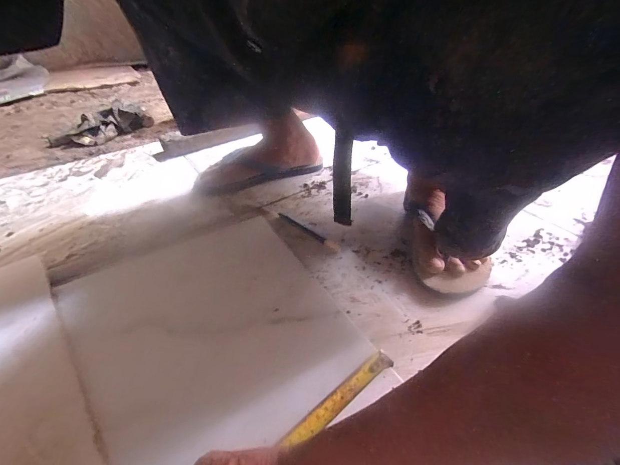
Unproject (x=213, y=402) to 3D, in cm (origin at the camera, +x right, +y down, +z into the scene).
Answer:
(-8.7, 15.4, 28.1)

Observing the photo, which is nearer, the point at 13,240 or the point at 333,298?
the point at 333,298

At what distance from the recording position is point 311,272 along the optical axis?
0.412m

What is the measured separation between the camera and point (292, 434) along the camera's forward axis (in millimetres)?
260

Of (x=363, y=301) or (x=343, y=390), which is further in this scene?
(x=363, y=301)

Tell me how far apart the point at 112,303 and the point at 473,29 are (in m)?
0.486

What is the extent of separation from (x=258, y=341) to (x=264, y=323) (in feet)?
0.071

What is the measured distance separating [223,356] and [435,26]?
1.316 ft

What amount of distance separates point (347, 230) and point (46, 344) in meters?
0.383

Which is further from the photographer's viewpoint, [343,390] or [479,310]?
[479,310]

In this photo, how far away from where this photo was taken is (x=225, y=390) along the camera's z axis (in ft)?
0.951

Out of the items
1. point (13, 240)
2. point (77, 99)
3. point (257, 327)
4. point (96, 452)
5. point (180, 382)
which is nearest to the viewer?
point (96, 452)

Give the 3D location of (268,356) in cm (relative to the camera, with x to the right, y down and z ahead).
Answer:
(-4.2, 12.6, 31.5)

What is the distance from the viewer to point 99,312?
362mm

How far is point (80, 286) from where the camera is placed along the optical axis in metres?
0.392

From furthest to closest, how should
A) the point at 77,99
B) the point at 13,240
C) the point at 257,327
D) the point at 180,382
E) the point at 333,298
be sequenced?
the point at 77,99
the point at 13,240
the point at 333,298
the point at 257,327
the point at 180,382

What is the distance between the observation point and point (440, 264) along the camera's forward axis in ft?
1.291

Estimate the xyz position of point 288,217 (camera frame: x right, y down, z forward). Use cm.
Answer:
(-3.5, -2.5, 51.4)

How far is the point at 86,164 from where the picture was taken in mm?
675

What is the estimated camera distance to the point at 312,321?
345 millimetres

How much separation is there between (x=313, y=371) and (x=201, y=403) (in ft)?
0.346

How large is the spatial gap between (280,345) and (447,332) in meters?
0.186

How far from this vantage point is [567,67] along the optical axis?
0.731ft
